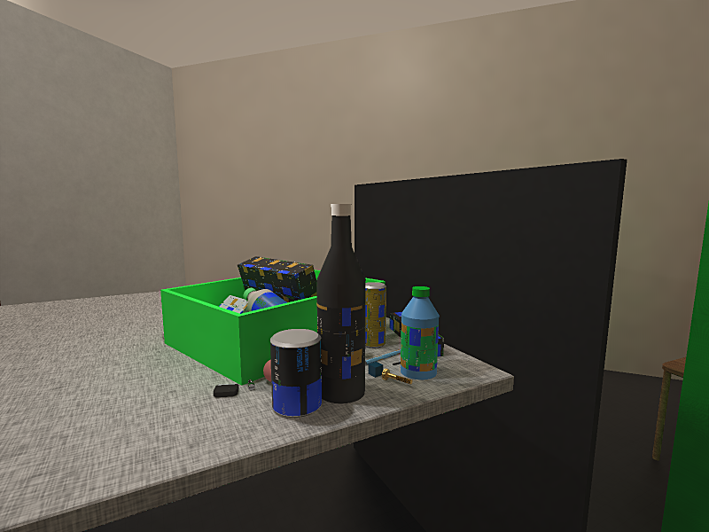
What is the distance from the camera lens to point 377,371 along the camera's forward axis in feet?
2.210

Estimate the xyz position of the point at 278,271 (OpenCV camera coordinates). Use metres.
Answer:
(-0.160, 0.012, 0.807)

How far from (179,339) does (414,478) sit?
3.527 feet

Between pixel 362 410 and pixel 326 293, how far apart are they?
0.592 ft

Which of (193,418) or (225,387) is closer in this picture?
(193,418)

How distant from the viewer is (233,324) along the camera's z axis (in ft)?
2.088

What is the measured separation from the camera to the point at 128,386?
63.8 centimetres

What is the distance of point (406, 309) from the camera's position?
673mm

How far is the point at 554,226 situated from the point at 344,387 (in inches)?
24.06

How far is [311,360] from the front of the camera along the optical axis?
1.765ft

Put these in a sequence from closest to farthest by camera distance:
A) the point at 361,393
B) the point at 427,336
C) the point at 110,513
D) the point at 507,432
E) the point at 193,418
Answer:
the point at 110,513 < the point at 193,418 < the point at 361,393 < the point at 427,336 < the point at 507,432

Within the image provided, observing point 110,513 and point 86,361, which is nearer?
point 110,513

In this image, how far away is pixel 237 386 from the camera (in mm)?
618

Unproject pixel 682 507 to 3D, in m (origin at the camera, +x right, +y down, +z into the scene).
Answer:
(0.946, 0.696, 1.101)

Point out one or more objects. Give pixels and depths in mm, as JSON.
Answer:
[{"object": "plug", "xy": [226, 390], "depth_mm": 602}, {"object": "can", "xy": [296, 372], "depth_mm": 530}, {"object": "bottle", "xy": [341, 315], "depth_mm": 562}]

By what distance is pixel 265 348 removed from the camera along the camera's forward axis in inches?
26.41

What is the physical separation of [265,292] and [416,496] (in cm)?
109.6

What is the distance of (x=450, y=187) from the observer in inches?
45.12
